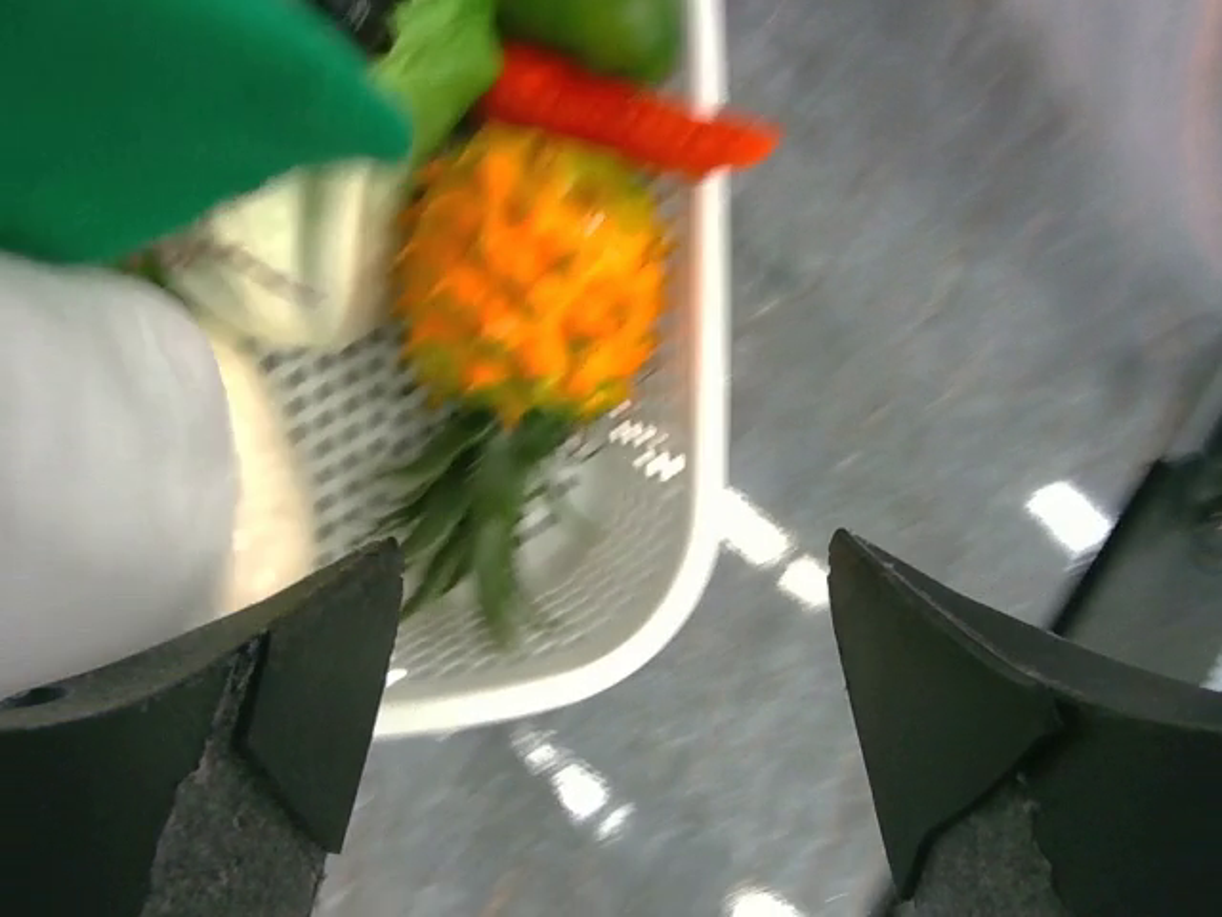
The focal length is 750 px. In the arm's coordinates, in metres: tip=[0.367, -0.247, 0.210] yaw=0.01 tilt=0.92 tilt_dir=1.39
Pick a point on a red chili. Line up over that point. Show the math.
Red chili: pixel (541, 90)
Where the gripper would land: (533, 516)
Error right in the picture ≈ 0.003 m
Error up in the picture ≈ 0.160 m
Picture right, in the arm's axes = (cos(yaw), sin(yaw)) = (cos(0.01), sin(0.01)) = (1.000, 0.010)
Picture up, in the arm's axes = (-sin(yaw), cos(yaw)) = (-0.010, 1.000)
Move = error right × picture right + error up × picture up = 0.003 × (1.000, 0.010) + 0.160 × (-0.010, 1.000) = (0.001, 0.160) m
New position = tip + move = (0.367, -0.247) + (0.001, 0.160) = (0.368, -0.087) m
Length of the move = √(0.001² + 0.160²) = 0.160 m
Lined up already (within 0.02 m)? 0.160 ≥ 0.02, so no
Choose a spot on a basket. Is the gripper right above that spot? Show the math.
Basket: pixel (617, 581)
Where the gripper would land: (533, 516)
Error right in the picture ≈ 0.035 m
Error up in the picture ≈ -0.028 m
Picture right, in the arm's axes = (cos(yaw), sin(yaw)) = (cos(0.01), sin(0.01)) = (1.000, 0.010)
Picture up, in the arm's axes = (-sin(yaw), cos(yaw)) = (-0.010, 1.000)
Move = error right × picture right + error up × picture up = 0.035 × (1.000, 0.010) + (-0.028) × (-0.010, 1.000) = (0.035, -0.028) m
New position = tip + move = (0.367, -0.247) + (0.035, -0.028) = (0.402, -0.275) m
Length of the move = √(0.035² + (-0.028)²) = 0.045 m
Lined up (within 0.02 m)? 0.045 ≥ 0.02, so no
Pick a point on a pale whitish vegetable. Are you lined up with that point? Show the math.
Pale whitish vegetable: pixel (287, 266)
Where the gripper would land: (533, 516)
Error right in the picture ≈ -0.085 m
Error up in the picture ≈ 0.087 m
Picture right, in the arm's axes = (cos(yaw), sin(yaw)) = (cos(0.01), sin(0.01)) = (1.000, 0.010)
Picture up, in the arm's axes = (-sin(yaw), cos(yaw)) = (-0.010, 1.000)
Move = error right × picture right + error up × picture up = -0.085 × (1.000, 0.010) + 0.087 × (-0.010, 1.000) = (-0.086, 0.086) m
New position = tip + move = (0.367, -0.247) + (-0.086, 0.086) = (0.281, -0.161) m
Length of the move = √((-0.086)² + 0.086²) = 0.122 m
Lined up (within 0.02 m)? 0.122 ≥ 0.02, so no
